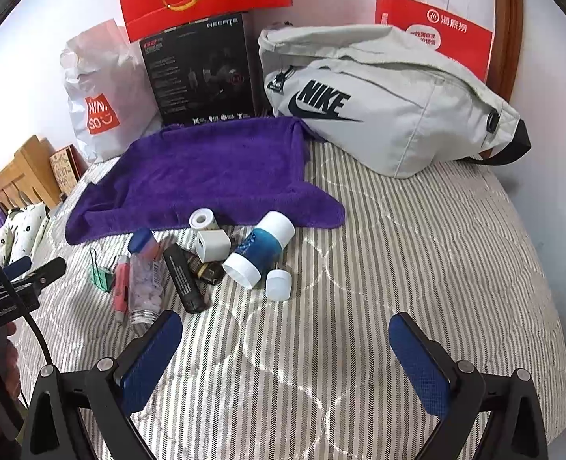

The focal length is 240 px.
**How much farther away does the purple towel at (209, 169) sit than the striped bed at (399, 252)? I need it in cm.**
11.4 cm

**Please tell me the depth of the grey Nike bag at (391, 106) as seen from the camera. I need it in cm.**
24.7 cm

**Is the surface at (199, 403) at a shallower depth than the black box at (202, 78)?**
yes

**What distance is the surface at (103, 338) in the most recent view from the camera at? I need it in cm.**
19.5 cm

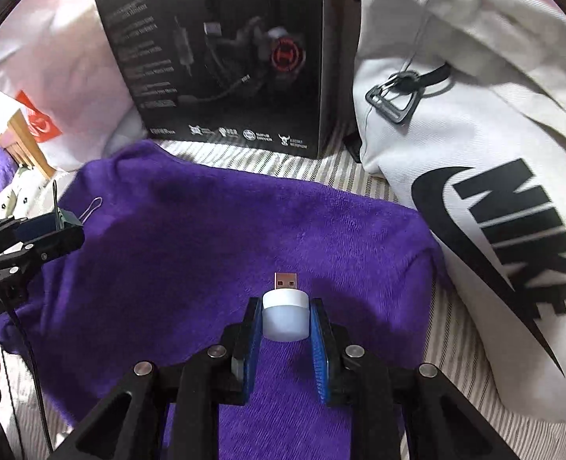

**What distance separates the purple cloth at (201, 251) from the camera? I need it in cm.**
16.7 cm

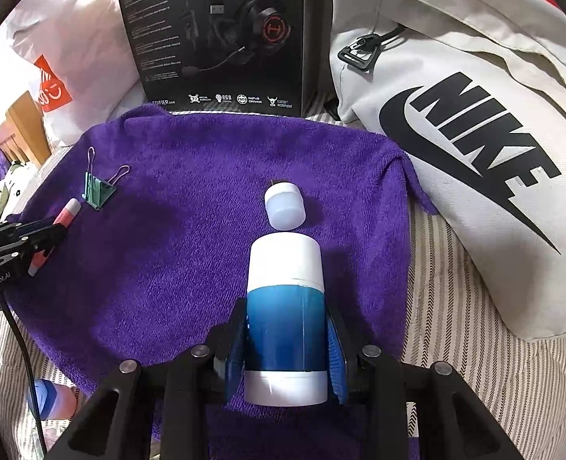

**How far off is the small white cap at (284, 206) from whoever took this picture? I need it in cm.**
13.9 cm

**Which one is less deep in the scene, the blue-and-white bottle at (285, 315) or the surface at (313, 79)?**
the blue-and-white bottle at (285, 315)

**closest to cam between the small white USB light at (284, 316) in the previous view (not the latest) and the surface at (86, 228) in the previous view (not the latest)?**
the small white USB light at (284, 316) in the previous view (not the latest)

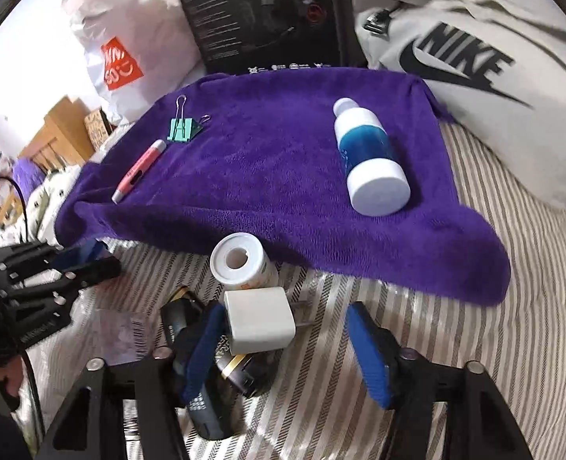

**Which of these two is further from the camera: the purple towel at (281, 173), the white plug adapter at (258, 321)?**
the purple towel

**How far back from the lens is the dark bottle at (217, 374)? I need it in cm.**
11.1 cm

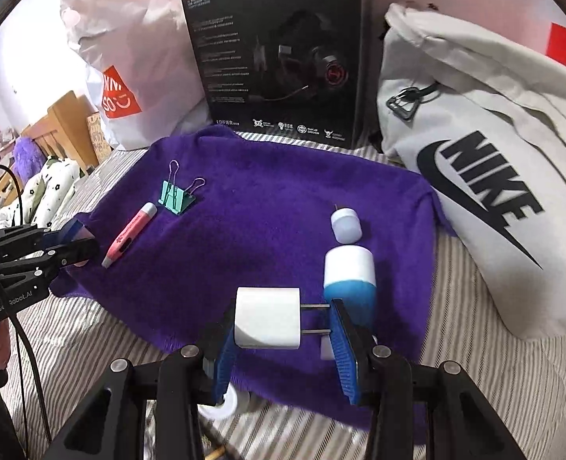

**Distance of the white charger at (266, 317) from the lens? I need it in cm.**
10.0 cm

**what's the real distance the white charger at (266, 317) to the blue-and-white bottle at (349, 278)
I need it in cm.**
6.8 cm

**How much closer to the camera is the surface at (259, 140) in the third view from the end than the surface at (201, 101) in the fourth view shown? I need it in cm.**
9.2 cm

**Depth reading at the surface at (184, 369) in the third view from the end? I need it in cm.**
6.2 cm

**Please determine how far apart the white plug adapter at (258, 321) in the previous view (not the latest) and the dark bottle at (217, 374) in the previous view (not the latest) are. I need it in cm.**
4.7 cm

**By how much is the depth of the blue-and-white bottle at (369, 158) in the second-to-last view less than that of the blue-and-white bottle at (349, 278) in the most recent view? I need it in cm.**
2.1 cm

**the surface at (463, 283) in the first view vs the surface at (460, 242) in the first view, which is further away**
the surface at (460, 242) in the first view

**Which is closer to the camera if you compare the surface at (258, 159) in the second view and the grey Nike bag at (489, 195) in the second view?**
the grey Nike bag at (489, 195) in the second view

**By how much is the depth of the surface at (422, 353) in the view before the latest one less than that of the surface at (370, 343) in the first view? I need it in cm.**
8.7 cm

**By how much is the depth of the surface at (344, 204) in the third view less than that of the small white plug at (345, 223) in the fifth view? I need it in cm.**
2.8 cm

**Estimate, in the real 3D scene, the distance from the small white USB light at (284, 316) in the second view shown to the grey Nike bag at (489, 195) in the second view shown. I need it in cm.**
11.5 cm

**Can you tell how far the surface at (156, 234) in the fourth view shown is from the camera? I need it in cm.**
15.6 cm

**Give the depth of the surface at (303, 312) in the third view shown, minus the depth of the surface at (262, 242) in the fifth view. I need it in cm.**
-12.0 cm

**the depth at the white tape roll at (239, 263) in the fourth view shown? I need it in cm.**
12.0 cm

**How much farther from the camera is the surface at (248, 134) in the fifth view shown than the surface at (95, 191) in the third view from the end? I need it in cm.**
16.0 cm

